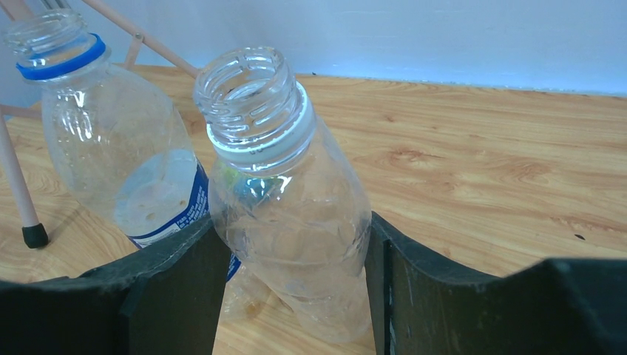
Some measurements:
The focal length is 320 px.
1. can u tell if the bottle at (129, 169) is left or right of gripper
left
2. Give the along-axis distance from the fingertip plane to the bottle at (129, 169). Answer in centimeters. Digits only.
0.7
